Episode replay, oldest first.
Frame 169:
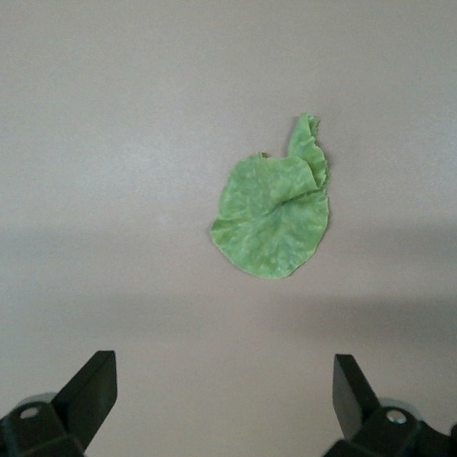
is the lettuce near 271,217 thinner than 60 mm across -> no
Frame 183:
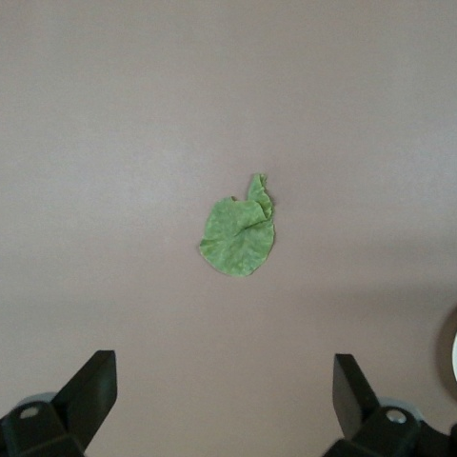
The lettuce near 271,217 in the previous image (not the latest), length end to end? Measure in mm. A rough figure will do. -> Approximately 155 mm.
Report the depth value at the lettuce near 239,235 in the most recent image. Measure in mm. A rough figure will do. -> About 538 mm.
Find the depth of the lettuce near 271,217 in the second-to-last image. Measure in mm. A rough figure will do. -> Approximately 344 mm.
